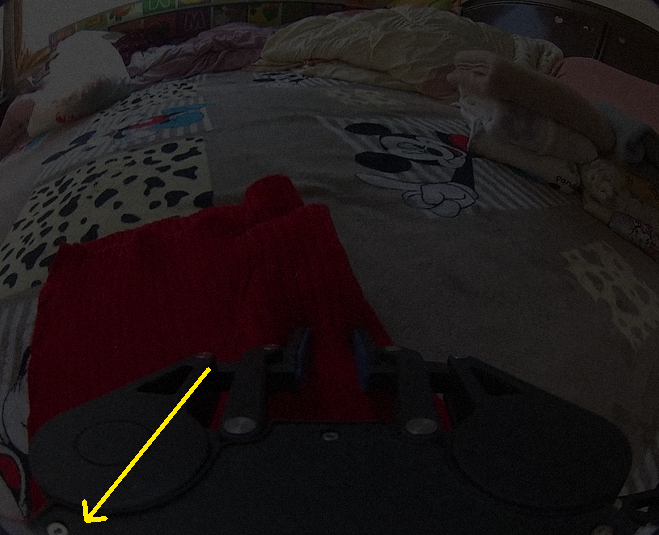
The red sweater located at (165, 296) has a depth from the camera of 17.2 centimeters.
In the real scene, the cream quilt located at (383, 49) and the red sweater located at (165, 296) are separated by 79.8 centimeters, point to point.
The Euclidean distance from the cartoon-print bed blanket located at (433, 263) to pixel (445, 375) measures 15.1 centimeters.
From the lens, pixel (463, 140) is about 43.9 centimeters away.
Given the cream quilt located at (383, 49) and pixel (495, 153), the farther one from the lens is the cream quilt located at (383, 49).
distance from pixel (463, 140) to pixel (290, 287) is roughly 42.5 centimeters
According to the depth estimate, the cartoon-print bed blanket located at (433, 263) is 22.7 centimeters from the camera.
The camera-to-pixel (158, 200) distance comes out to 26.1 centimeters.
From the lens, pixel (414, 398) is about 7.1 centimeters away.
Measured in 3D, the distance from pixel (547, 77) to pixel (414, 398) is 43.4 centimeters.
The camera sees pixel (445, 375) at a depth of 8.7 centimeters.
